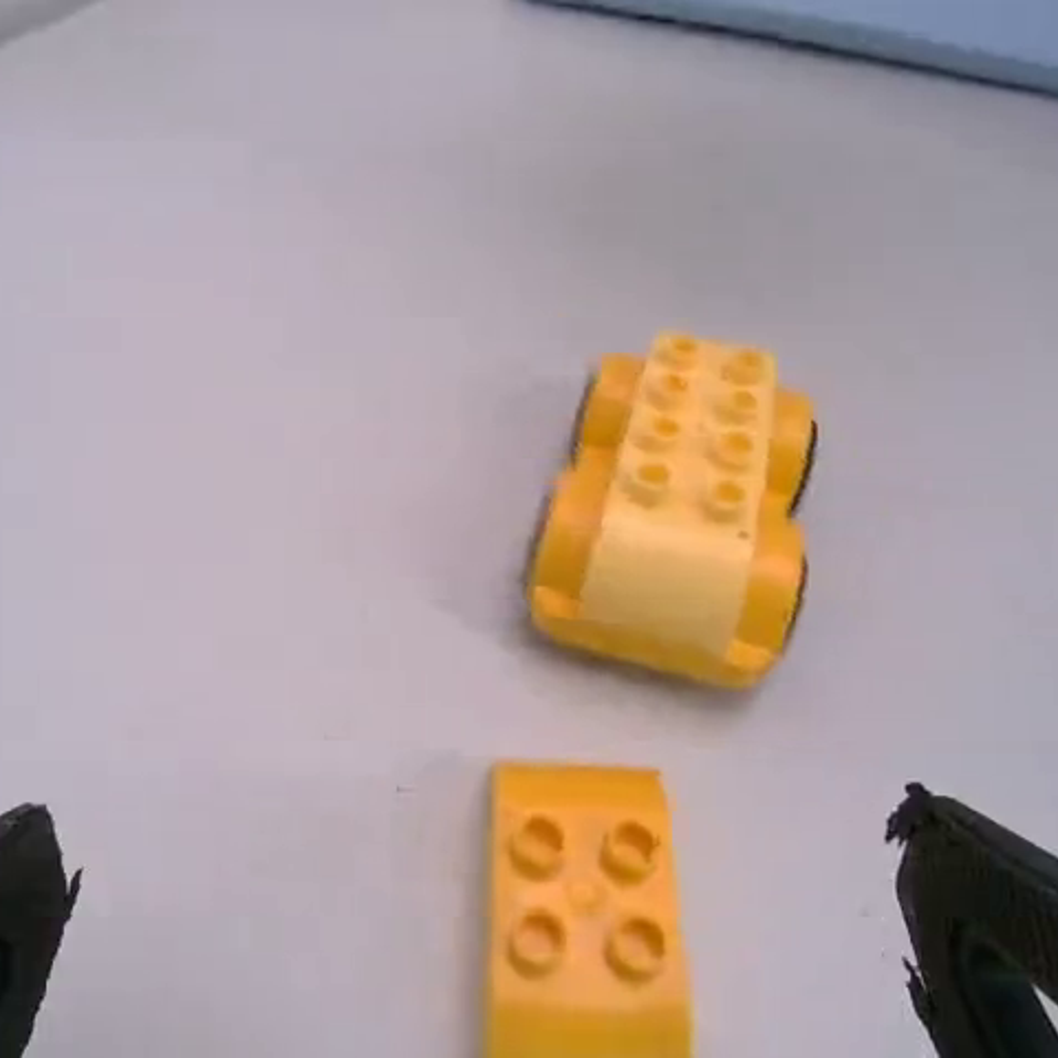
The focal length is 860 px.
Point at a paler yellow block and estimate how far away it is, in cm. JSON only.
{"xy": [589, 981], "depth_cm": 13.5}
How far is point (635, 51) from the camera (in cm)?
45.3
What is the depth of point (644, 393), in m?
0.20
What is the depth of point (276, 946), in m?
0.15
